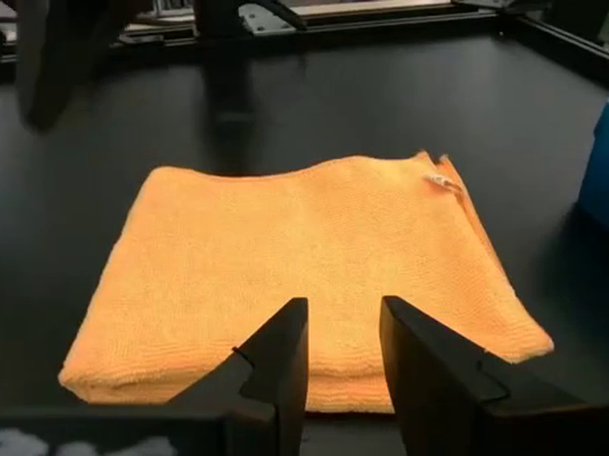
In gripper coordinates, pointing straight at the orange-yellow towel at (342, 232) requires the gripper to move down.
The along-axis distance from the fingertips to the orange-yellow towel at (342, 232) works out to 12.9 centimeters.
